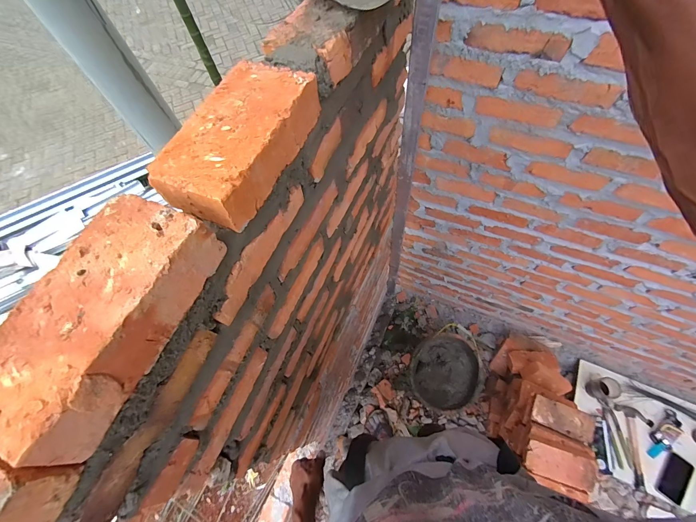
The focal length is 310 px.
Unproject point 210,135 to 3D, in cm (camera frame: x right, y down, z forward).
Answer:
(-11.3, -10.4, 25.6)

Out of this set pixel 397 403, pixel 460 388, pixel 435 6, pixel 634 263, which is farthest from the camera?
pixel 397 403

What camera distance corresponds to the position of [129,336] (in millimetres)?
190

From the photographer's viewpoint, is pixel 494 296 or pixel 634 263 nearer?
pixel 634 263

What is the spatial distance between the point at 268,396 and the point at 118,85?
1.70 metres

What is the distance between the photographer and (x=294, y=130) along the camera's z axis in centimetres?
28.0

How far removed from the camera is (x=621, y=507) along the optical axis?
1079 mm

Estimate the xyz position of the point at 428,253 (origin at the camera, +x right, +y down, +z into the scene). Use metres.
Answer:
(0.290, -0.026, 1.115)

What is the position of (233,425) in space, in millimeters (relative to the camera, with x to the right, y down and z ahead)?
(-132, 189, 357)

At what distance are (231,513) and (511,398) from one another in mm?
1434

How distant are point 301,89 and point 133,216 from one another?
17.2cm

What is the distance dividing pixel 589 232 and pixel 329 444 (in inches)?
43.40

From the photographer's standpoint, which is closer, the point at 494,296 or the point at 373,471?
the point at 373,471

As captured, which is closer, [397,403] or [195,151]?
[195,151]

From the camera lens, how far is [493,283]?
1117mm

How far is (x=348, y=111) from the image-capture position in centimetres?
38.2

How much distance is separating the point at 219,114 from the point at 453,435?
568 millimetres

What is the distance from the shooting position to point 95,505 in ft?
0.69

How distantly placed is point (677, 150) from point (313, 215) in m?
0.31

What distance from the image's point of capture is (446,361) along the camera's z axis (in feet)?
3.88

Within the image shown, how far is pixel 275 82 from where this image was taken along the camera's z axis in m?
0.28

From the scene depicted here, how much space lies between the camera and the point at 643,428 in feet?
3.51

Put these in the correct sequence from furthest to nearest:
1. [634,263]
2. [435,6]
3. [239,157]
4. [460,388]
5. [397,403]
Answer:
1. [397,403]
2. [460,388]
3. [634,263]
4. [435,6]
5. [239,157]
